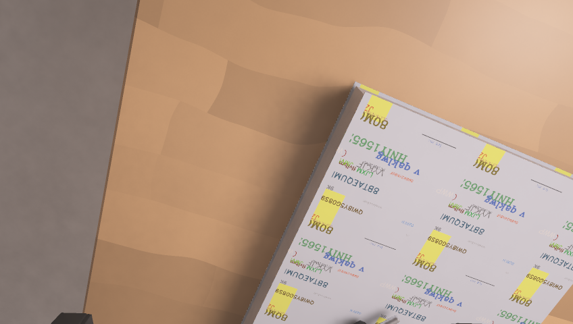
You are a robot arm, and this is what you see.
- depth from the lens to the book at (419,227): 219mm
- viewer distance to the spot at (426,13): 209mm
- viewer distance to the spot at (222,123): 229mm
